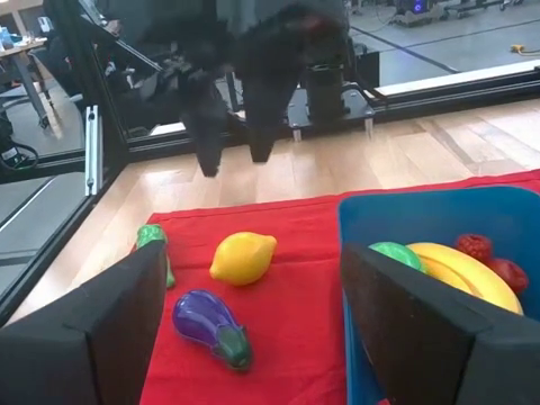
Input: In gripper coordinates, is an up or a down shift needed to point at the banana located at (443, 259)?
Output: Down.
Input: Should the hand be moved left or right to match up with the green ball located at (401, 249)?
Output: Right.
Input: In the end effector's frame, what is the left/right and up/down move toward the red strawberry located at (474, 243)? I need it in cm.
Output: 16.5 centimeters to the right, then 6.2 centimeters down.
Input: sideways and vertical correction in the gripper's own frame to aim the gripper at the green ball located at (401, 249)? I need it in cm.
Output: 10.8 centimeters to the right, then 6.0 centimeters down.
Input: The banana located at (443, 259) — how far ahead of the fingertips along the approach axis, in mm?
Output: 119 millimeters.
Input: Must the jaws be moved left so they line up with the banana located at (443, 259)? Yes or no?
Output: No.
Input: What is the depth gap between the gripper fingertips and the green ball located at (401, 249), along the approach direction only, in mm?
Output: 120 millimeters.
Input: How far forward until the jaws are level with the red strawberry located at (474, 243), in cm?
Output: 13.1 centimeters.
